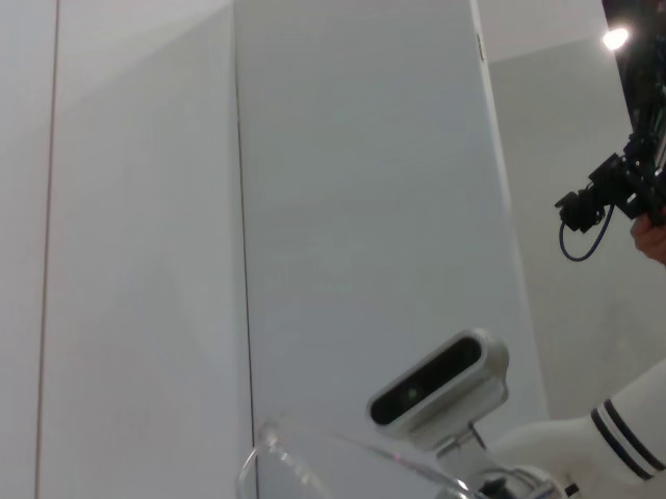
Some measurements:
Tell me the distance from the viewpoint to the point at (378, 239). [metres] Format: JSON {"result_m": 0.892}
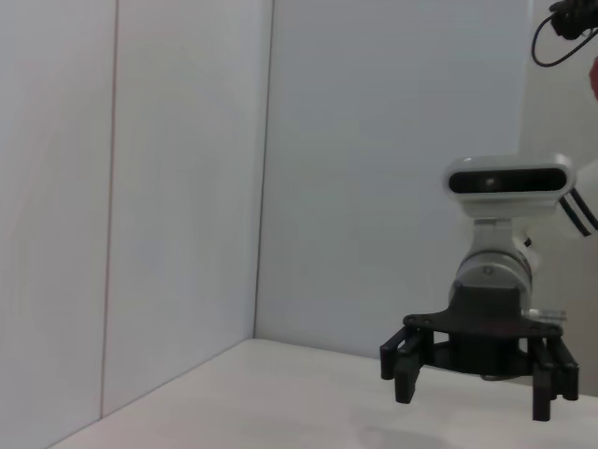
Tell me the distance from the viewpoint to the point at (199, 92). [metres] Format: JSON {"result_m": 0.736}
